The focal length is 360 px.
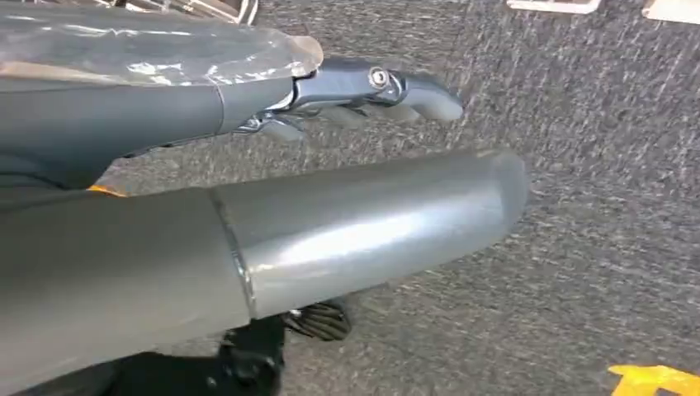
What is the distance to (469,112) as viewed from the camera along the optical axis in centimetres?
64.7

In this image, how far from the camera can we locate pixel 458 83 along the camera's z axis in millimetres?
644

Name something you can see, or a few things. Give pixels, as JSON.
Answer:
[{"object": "carpet", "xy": [577, 207]}]
